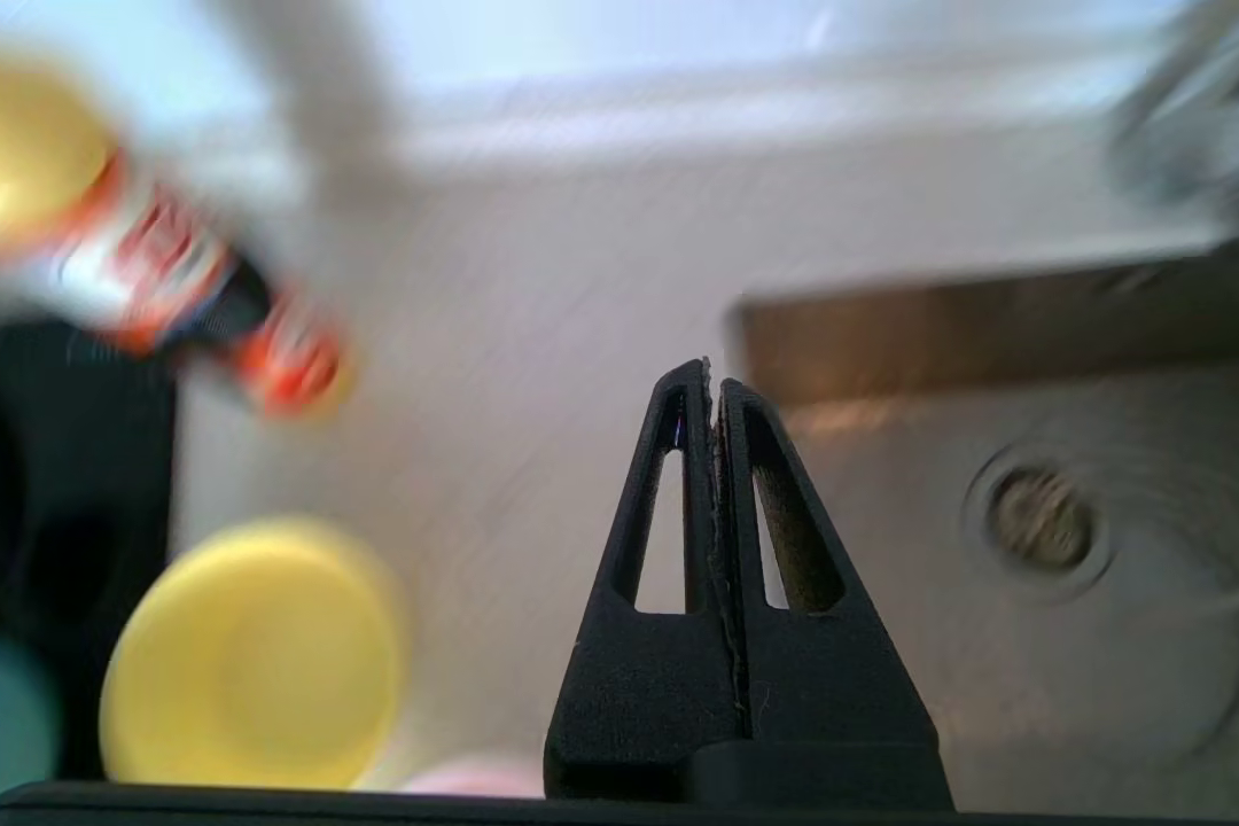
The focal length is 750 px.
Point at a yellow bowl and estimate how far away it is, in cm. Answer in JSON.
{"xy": [257, 672], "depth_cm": 34.6}
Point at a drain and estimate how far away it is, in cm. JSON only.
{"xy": [1037, 517], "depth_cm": 58.3}
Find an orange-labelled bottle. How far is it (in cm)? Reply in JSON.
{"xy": [22, 185], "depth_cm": 20.0}
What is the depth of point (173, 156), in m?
0.405
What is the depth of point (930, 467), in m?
0.600
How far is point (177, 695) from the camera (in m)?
0.320
